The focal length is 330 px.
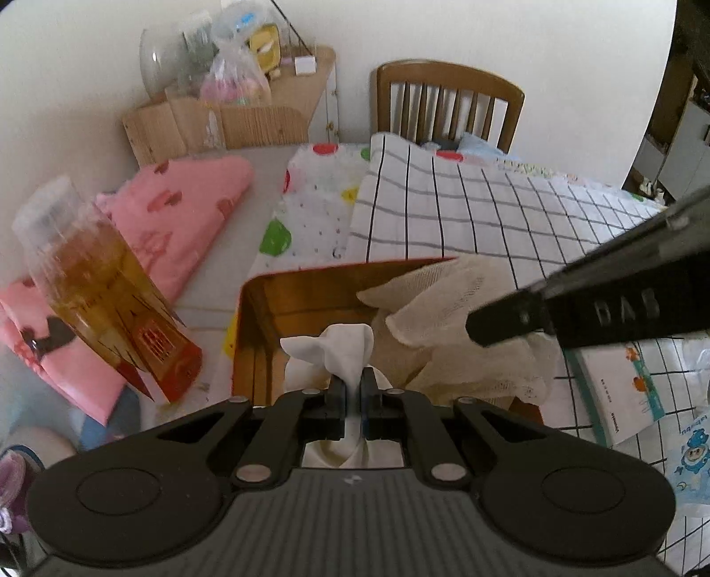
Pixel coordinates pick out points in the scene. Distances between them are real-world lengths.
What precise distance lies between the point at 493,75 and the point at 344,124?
1.735 ft

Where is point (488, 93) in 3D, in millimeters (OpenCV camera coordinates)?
(401, -595, 791)

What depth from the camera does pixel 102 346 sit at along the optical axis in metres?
0.16

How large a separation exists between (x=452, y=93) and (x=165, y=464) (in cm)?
111.3

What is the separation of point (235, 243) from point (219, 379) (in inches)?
6.21

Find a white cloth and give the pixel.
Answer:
(346, 351)

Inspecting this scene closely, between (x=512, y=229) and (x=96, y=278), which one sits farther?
(x=512, y=229)

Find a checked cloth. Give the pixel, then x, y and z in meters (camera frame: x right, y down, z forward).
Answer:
[488, 213], at (0.164, -0.099, 0.371)

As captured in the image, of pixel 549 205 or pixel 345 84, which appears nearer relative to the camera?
pixel 549 205

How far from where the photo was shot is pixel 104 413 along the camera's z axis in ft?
0.71

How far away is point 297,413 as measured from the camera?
8.8cm

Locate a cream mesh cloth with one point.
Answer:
(448, 311)

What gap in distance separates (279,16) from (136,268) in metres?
0.94

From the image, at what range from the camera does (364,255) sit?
32.5 cm

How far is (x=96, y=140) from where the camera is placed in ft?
1.27

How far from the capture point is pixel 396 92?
904 millimetres

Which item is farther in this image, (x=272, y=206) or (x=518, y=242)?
(x=272, y=206)

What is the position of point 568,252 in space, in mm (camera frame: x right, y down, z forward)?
(259, -52, 338)

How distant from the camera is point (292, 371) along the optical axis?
153 millimetres

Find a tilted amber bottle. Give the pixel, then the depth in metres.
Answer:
(107,293), 0.148 metres

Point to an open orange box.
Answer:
(266, 306)

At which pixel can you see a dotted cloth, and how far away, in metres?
(320, 200), 0.382 metres

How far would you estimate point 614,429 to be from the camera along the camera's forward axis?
0.19 metres
